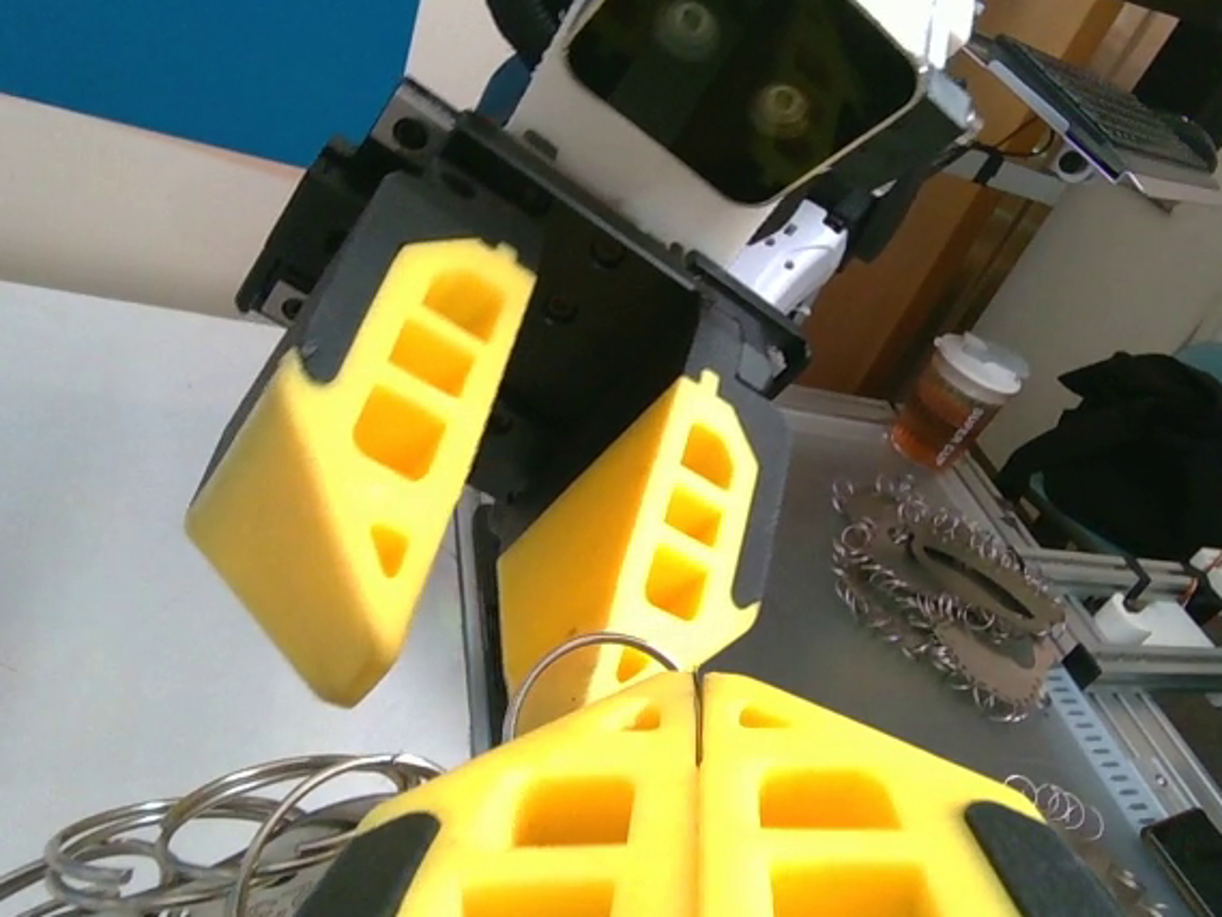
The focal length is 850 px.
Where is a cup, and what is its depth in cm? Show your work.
Location: (971, 379)
Edge pixels: (926, 465), (987, 344)
Span in pixels = sqrt((987 - 926)**2 + (465 - 344)**2) = 136 px
True span ~ 14.0 cm
Depth = focal length * true span / span in pixels = 850 * 14.0 / 136 = 87.5 cm
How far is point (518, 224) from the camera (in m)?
0.139
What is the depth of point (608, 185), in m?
0.154
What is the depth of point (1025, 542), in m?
0.856
